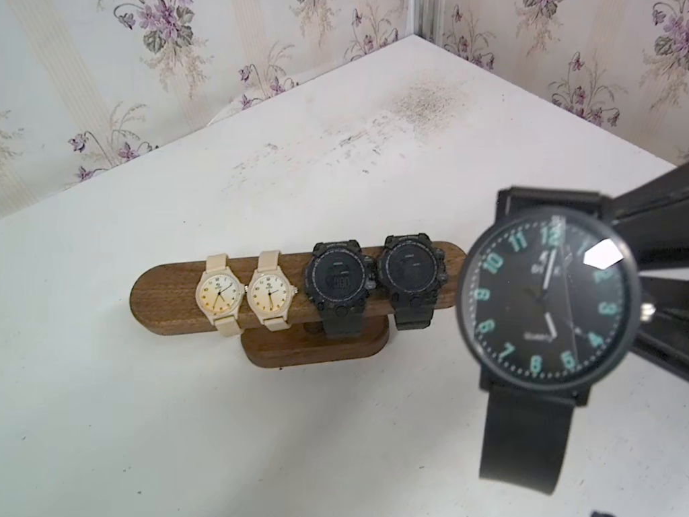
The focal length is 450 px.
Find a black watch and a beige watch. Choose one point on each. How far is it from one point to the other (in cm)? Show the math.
Black watch: pixel (340, 283), depth ≈ 32.9 cm
Beige watch: pixel (272, 291), depth ≈ 32.9 cm
Gap across the image ≈ 4.9 cm
Depth gap = 32.9 − 32.9 = 0.0 cm
Total distance = √(gap across the image² + depth gap²) = √(4.9² + 0.0²) = 4.9 cm
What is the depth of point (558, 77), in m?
0.715
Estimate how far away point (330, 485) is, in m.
0.335
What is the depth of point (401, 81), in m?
0.688
